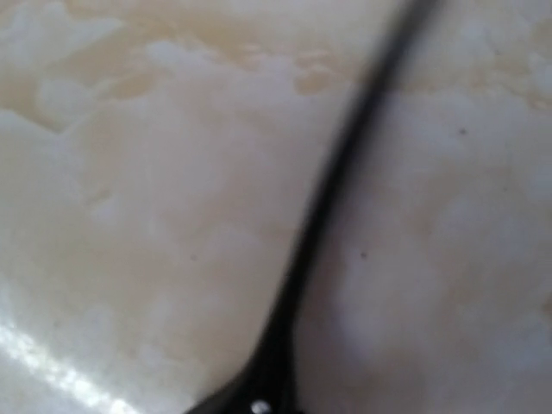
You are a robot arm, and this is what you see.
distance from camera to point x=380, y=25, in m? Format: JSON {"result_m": 0.086}
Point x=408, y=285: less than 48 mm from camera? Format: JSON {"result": false}
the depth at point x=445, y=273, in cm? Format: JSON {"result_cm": 8.9}
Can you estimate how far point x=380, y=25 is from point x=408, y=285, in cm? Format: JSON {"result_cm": 5.5}
